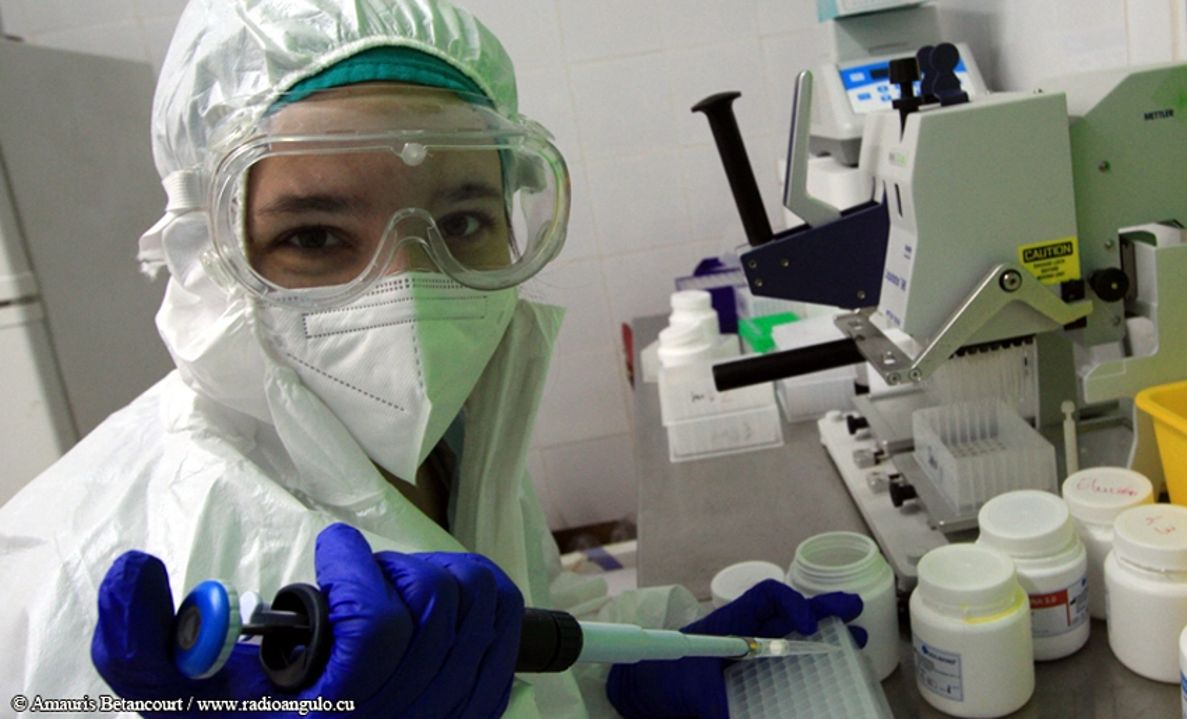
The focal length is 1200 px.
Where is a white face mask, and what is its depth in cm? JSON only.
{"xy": [395, 359], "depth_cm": 64.3}
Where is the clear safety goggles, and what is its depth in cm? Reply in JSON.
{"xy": [387, 196], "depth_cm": 65.3}
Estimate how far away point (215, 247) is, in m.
0.637
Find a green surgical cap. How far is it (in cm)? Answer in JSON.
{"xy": [387, 73], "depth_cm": 64.9}
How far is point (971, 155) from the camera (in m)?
0.666
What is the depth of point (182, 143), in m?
0.660
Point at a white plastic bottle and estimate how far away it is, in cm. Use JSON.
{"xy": [1043, 566], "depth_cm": 61.7}
